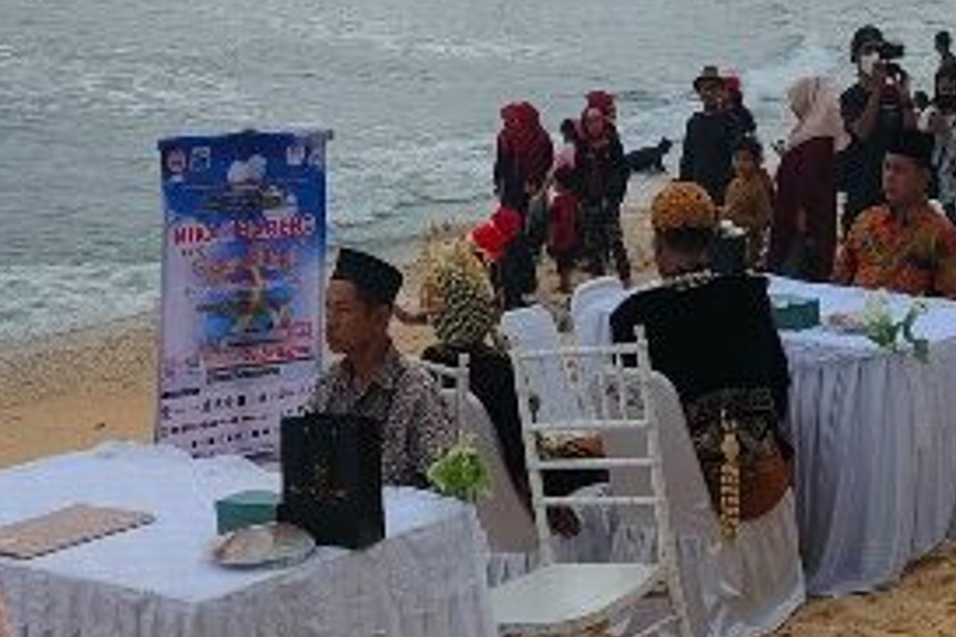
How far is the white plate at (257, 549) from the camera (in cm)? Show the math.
Edges: (211, 553), (313, 540)
Real span ≈ 20.9 cm
Span in the image = √((313 − 211)² + (553 − 540)²) = 103 px
Focal length ≈ 2020 px
Distance = focal length × real span / span in the image = 2020 × 20.9 / 103 = 409.9 cm
